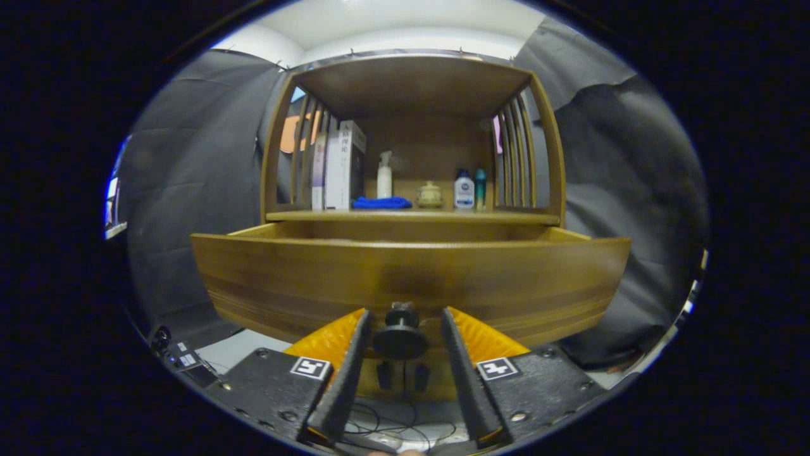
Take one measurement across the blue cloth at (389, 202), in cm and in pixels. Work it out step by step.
True span ≈ 14.5 cm
Opposite edges: (354, 202), (411, 203)
Span in the image = √((411 − 354)² + (203 − 202)²) = 57 px
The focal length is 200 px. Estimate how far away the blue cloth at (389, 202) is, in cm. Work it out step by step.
Depth = focal length × true span / span in the image = 200 × 14.5 / 57 = 50.9 cm
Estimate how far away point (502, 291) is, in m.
0.143
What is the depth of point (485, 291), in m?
0.143
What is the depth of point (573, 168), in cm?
68.3
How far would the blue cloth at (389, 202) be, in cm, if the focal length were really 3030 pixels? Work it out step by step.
Depth = focal length × true span / span in the image = 3030 × 14.5 / 57 = 770.8 cm
